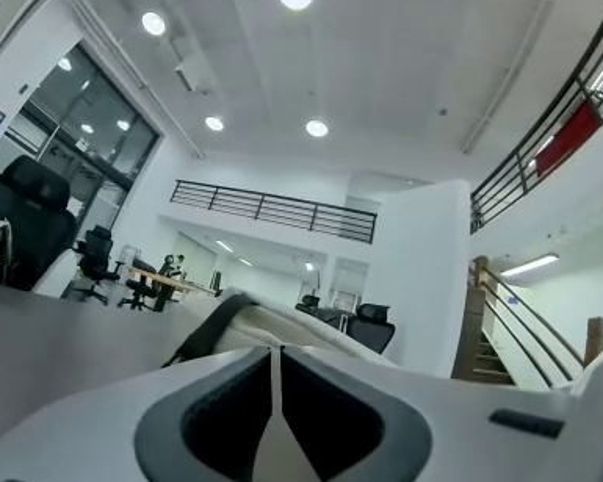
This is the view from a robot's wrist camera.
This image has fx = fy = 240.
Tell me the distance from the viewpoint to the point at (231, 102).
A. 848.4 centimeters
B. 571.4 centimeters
B
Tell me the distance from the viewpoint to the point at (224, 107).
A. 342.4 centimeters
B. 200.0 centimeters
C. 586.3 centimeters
C
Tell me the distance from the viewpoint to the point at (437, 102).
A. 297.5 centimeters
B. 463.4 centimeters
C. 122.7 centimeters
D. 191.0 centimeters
B
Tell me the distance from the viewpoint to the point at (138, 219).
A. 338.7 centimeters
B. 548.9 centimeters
B
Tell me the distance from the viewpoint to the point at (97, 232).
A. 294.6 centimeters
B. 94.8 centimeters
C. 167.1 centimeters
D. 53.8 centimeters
A
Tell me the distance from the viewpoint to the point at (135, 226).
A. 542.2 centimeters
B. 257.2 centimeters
A
